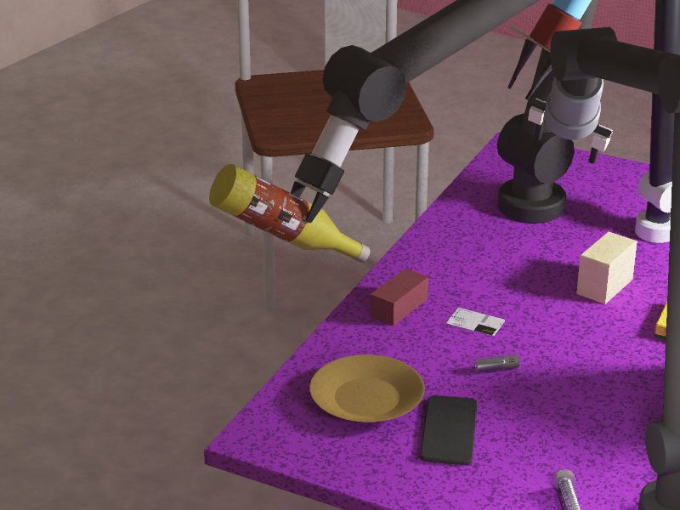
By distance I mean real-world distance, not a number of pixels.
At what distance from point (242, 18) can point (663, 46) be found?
1481mm

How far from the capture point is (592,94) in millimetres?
2227

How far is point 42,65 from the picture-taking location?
5110 millimetres

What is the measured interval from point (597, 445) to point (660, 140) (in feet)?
2.175

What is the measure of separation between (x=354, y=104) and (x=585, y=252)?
1.539 feet

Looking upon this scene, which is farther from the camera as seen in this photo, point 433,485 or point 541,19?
point 541,19

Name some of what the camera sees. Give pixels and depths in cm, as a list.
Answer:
- phone (449, 430): 228.8 cm
- block (399, 297): 254.0 cm

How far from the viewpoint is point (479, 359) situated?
2.425 metres

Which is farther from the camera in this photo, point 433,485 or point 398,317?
point 398,317

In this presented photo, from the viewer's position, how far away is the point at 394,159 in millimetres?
4524

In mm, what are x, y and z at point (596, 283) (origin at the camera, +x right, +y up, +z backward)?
(436, -48, -2596)

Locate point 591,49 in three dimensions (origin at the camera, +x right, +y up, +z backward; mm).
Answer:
(347, 283, -2105)

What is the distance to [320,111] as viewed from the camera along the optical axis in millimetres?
3739

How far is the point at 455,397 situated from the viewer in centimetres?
236.0

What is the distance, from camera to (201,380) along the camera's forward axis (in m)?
3.557

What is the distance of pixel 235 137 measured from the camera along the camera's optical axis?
465.0 centimetres

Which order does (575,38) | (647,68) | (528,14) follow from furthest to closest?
(528,14), (575,38), (647,68)

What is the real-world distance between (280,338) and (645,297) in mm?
1279
